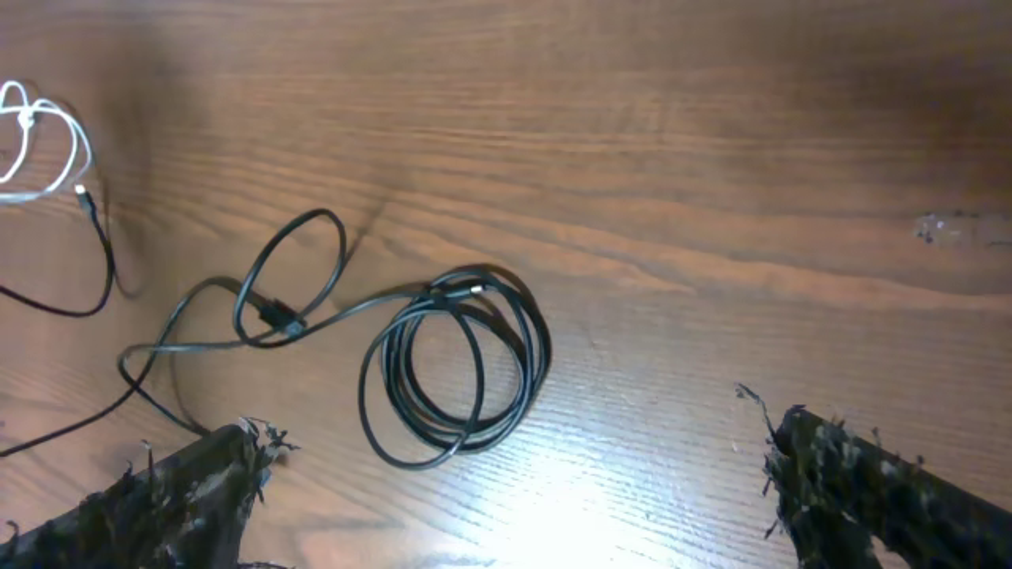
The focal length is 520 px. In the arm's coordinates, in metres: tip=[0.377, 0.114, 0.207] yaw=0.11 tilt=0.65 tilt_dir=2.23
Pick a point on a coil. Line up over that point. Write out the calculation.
Coil: pixel (397, 386)
Where the gripper would land: (640, 385)
Gap right in the image ~ -0.162 m
Gap up in the image ~ -0.007 m
Image right, in the arm's axes = (cos(yaw), sin(yaw)) = (cos(0.11), sin(0.11)) = (0.994, 0.110)
Image up, in the arm's axes = (-sin(yaw), cos(yaw)) = (-0.110, 0.994)
Move = gap right * image right + gap up * image up = -0.162 * (0.994, 0.110) + (-0.007) * (-0.110, 0.994) = (-0.160, -0.025) m
New position = tip + move = (0.377, 0.114) + (-0.160, -0.025) = (0.217, 0.089) m
Length of the move = sqrt((-0.160)**2 + (-0.025)**2) = 0.162 m
Lined up before the move (within 0.02 m)? 0.162 >= 0.02, so no
